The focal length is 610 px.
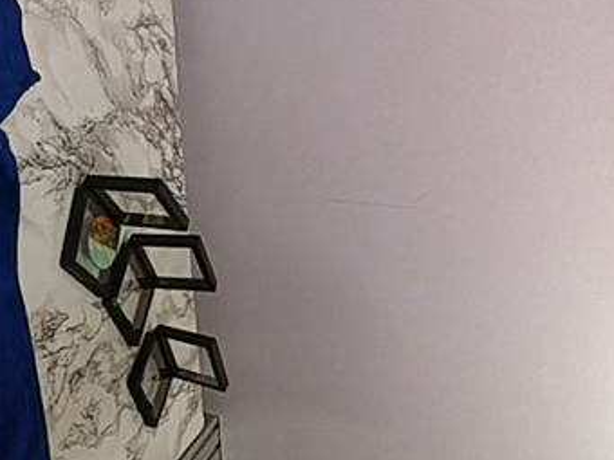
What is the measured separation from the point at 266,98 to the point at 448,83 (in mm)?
225

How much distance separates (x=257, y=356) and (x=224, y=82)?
35.5 cm

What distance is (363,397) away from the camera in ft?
2.508

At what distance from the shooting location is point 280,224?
2.495 ft

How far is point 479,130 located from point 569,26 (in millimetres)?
182

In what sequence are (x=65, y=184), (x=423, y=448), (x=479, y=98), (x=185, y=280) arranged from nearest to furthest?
(x=65, y=184)
(x=185, y=280)
(x=479, y=98)
(x=423, y=448)

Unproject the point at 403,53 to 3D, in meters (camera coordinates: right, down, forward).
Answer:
(0.121, -0.215, 0.721)

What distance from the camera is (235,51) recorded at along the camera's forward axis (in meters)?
0.748

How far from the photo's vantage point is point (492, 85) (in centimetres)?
70.9

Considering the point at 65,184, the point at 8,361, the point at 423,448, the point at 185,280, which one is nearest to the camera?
the point at 8,361

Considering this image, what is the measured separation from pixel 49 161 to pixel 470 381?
1.861ft

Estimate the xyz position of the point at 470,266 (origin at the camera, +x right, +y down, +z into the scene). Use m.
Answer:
(0.201, 0.041, 0.732)

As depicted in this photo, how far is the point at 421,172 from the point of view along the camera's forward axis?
731 millimetres

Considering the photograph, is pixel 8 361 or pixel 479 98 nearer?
pixel 8 361

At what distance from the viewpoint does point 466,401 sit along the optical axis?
0.746 metres

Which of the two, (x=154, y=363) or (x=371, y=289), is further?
(x=371, y=289)

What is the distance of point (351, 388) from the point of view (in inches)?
30.17

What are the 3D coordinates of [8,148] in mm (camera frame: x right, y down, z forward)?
(-173, -51, 325)

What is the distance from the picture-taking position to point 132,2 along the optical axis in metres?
0.587

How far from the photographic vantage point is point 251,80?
0.749 m

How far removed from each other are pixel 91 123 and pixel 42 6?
11.3 cm

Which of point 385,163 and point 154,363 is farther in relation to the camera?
point 385,163

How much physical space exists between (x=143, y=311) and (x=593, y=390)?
0.570 m
